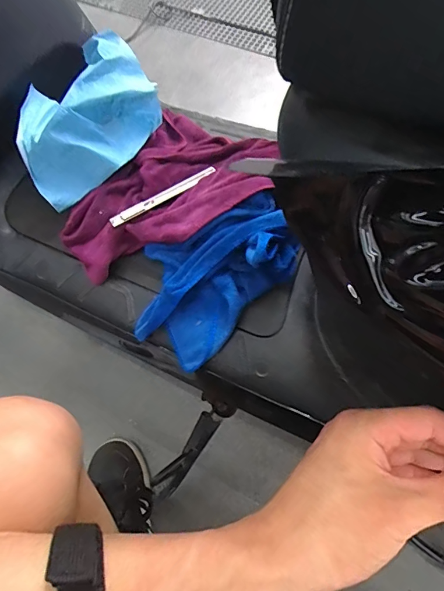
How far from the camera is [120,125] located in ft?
1.697

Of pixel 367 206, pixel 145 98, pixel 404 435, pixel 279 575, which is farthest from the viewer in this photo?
pixel 145 98

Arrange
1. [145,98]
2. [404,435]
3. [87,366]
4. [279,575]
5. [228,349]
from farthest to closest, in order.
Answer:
[87,366]
[145,98]
[228,349]
[404,435]
[279,575]

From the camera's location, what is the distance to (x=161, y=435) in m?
0.761

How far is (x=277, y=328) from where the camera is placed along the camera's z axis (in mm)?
422

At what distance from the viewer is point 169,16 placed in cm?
140.9

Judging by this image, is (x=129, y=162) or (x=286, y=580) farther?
(x=129, y=162)

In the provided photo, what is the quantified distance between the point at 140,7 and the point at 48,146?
1135mm

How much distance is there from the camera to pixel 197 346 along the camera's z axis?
44.6 centimetres

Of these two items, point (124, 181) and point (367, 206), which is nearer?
point (367, 206)

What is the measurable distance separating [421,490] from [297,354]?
7.53 inches

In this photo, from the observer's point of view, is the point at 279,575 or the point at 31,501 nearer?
the point at 279,575

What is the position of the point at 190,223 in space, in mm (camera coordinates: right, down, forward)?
(-34, -78, 445)

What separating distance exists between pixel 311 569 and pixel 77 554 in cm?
11.6

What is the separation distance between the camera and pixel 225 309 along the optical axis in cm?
43.7

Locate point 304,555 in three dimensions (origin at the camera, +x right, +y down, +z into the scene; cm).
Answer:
(4.2, 13.1, 20.7)

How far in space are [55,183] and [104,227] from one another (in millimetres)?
88

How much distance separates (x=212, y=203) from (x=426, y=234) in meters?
0.292

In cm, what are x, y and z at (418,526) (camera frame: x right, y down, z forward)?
(10.2, 12.0, 21.4)

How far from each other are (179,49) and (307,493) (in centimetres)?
136.3

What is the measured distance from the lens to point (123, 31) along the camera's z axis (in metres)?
1.249

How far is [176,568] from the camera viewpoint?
0.667ft

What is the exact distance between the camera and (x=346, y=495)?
218mm
